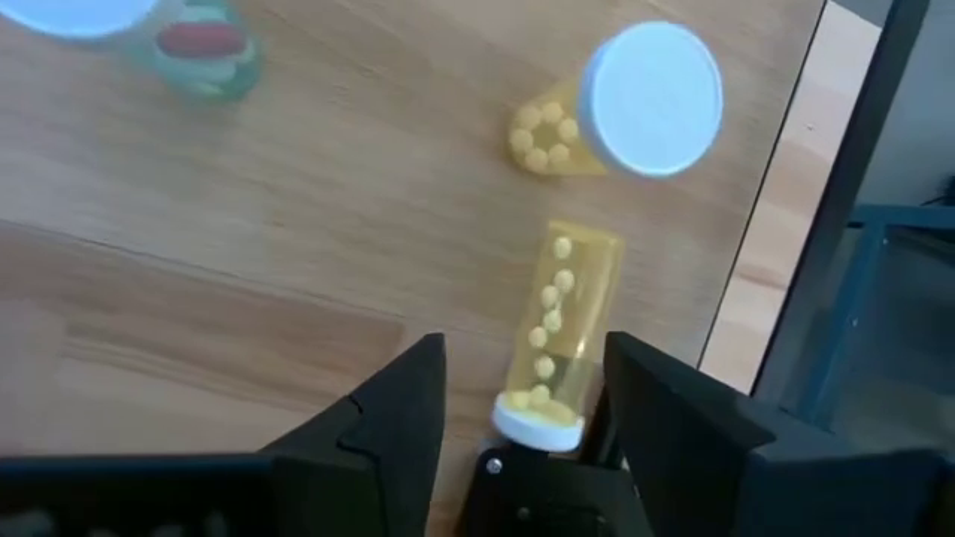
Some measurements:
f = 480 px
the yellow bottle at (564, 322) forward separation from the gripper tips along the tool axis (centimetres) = 3.5
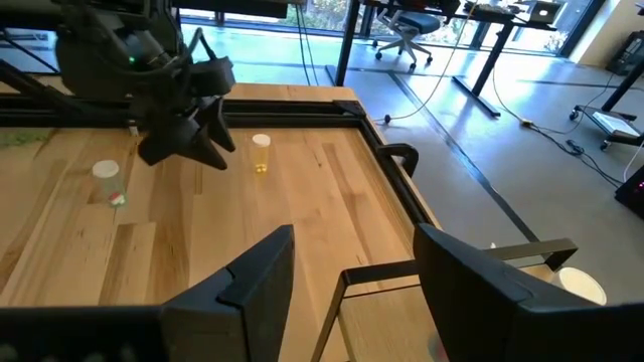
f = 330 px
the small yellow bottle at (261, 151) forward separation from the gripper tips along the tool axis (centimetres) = 39.2
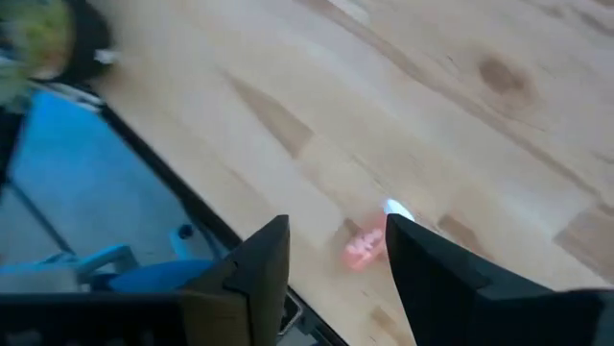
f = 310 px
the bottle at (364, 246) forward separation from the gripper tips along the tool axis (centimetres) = 12.7
